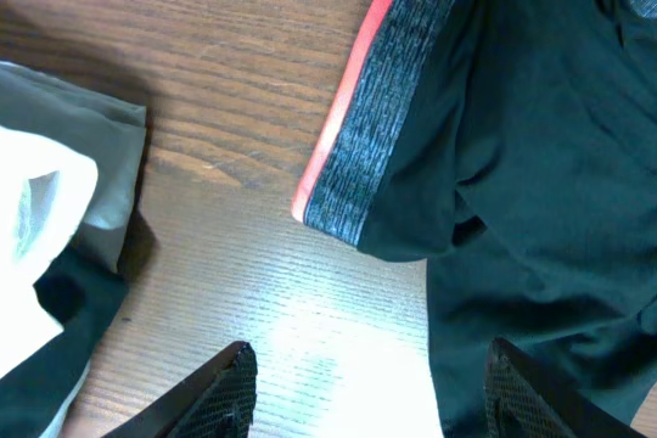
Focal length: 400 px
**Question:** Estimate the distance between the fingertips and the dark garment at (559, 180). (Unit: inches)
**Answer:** 7.8

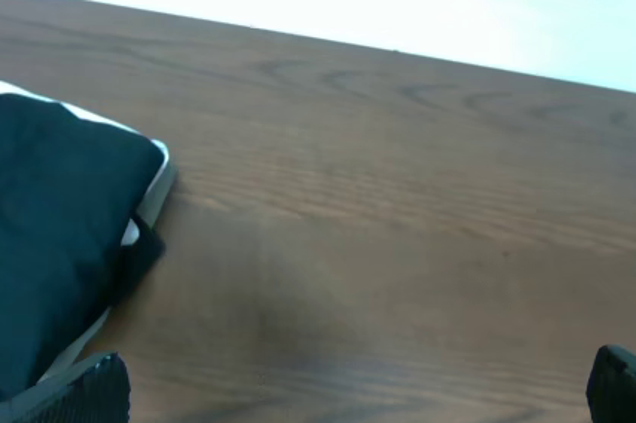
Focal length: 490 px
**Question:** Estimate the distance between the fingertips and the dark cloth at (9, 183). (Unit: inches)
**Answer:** 12.1

